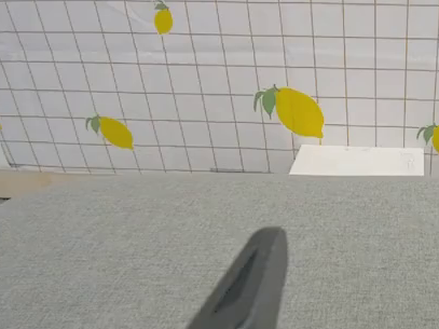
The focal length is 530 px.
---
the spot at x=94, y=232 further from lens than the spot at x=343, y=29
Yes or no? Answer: No
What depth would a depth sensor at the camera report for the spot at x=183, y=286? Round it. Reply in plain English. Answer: The camera is 31 cm from the spot at x=183, y=286.
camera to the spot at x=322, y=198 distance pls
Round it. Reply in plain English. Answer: That's 38 cm.
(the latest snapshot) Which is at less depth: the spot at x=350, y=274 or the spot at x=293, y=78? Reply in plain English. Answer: The spot at x=350, y=274, it seems.
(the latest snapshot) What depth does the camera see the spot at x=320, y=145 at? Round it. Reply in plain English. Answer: It's 94 cm away.
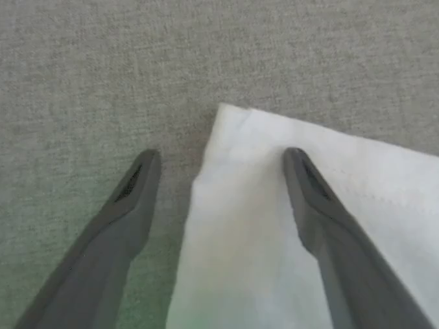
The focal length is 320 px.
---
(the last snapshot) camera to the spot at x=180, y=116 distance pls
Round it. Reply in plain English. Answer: About 12 cm.
